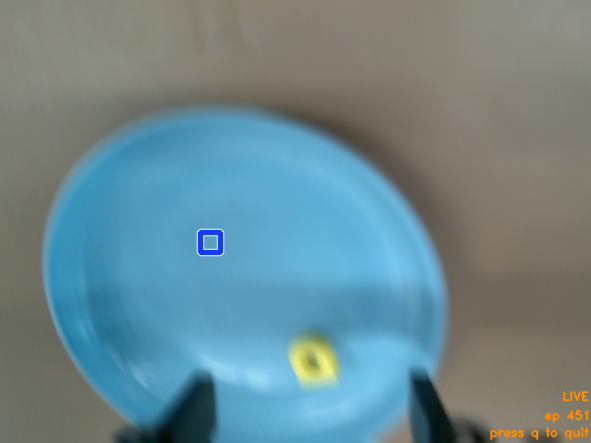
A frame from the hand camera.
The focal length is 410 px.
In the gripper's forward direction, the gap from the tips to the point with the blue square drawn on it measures five centimetres.
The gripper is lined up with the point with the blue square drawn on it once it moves six centimetres to the left and six centimetres up.
